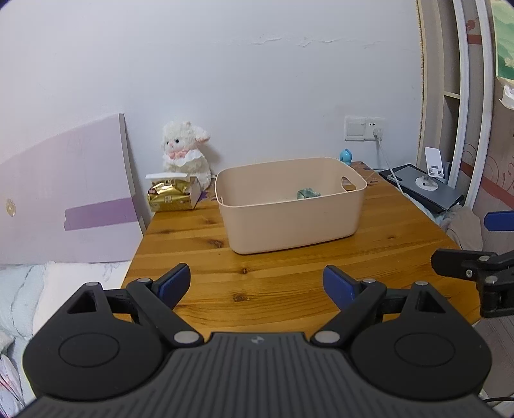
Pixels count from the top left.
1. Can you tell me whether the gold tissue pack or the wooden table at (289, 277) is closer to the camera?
The wooden table.
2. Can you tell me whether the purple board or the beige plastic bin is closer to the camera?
The beige plastic bin.
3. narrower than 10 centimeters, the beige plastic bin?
No.
